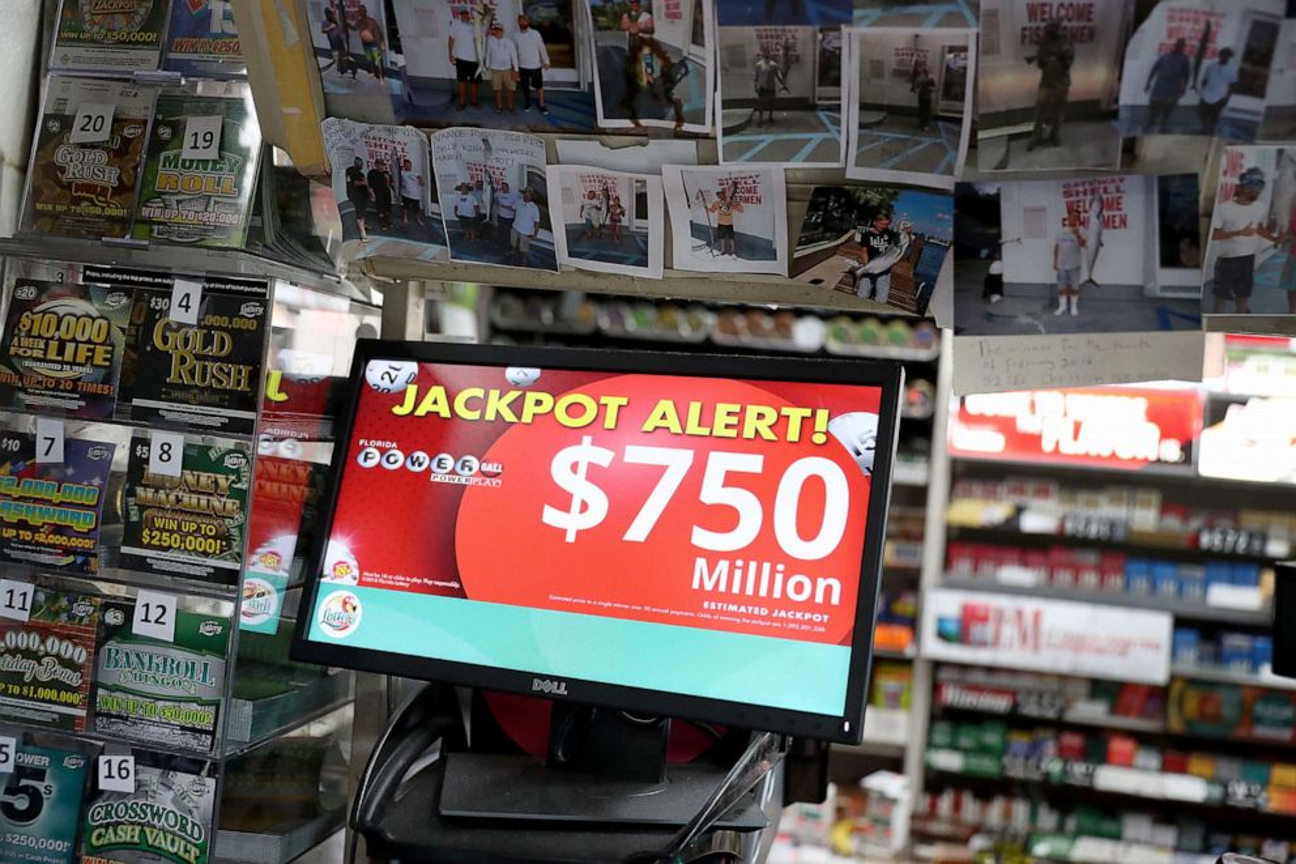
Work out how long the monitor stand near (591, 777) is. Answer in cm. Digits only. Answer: 25.8
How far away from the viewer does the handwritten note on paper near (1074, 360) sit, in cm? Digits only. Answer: 141.2
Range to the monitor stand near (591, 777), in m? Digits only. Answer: 1.484
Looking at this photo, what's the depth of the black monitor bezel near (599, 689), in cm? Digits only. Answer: 143.6
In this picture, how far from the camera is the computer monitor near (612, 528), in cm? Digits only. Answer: 147.0
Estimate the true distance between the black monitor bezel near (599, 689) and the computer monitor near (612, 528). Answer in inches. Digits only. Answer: 5.2
